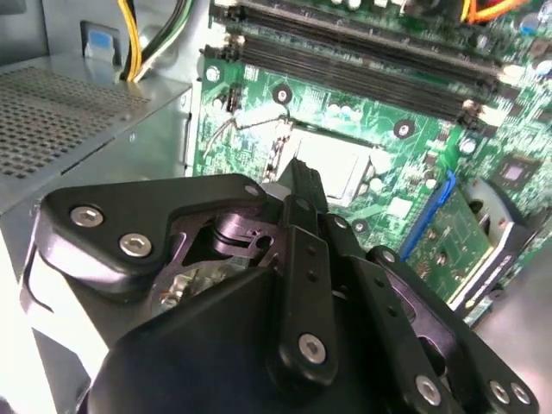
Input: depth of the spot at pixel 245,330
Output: Estimated at 6.9 centimetres.
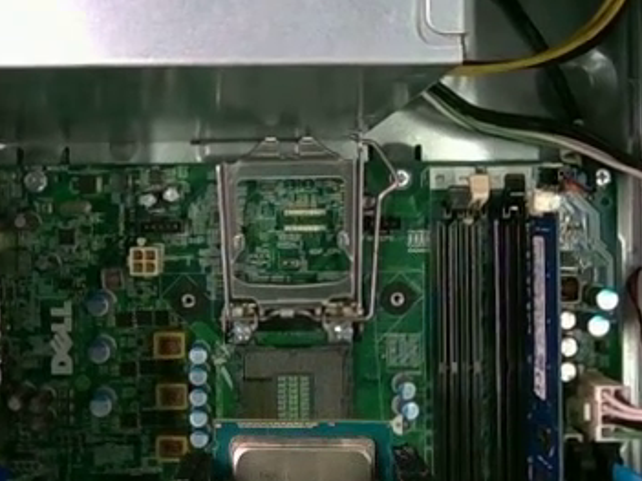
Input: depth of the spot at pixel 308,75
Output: Estimated at 13.0 centimetres.
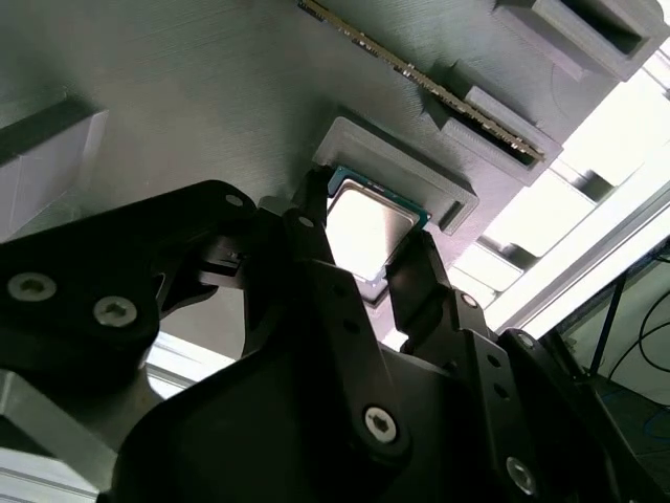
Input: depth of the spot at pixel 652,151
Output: Estimated at 15.2 centimetres.
